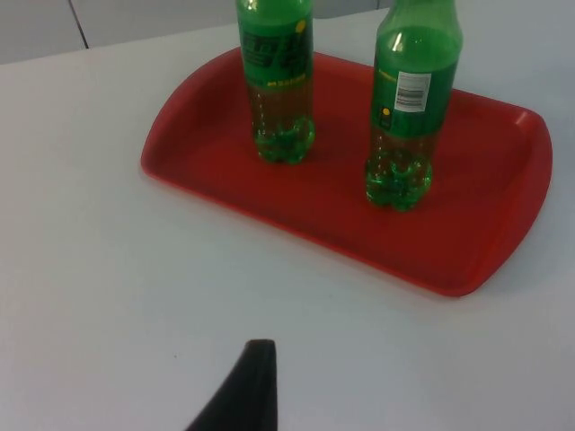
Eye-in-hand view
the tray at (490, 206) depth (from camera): 20.1 in.
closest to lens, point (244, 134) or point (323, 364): Point (323, 364).
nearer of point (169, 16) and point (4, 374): Point (4, 374).
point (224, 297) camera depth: 18.1 in.
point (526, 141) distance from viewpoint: 21.9 in.
